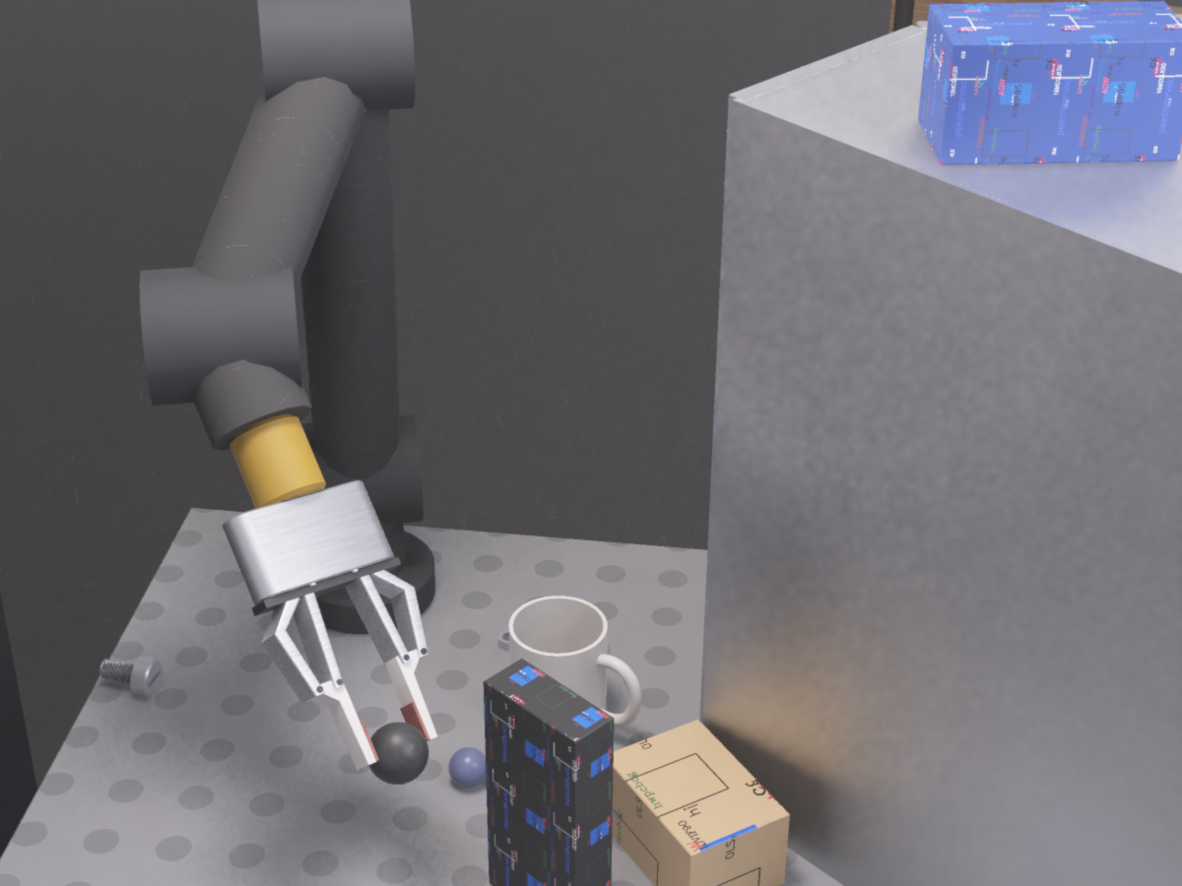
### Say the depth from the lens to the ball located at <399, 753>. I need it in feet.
4.1 ft

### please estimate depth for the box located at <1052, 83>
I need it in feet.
3.6 ft

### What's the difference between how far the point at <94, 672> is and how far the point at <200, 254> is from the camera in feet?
5.0 ft

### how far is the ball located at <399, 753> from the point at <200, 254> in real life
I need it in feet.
1.1 ft

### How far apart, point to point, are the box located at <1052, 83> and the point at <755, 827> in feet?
1.8 ft

